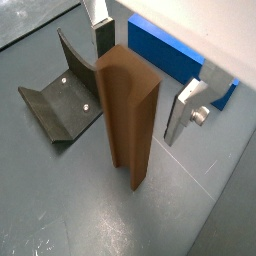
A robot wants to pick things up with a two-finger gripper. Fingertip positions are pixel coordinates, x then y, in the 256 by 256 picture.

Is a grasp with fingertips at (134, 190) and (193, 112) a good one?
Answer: No

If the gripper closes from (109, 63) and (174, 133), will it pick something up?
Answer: Yes

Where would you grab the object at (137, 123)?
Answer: [[94, 100], [163, 108]]

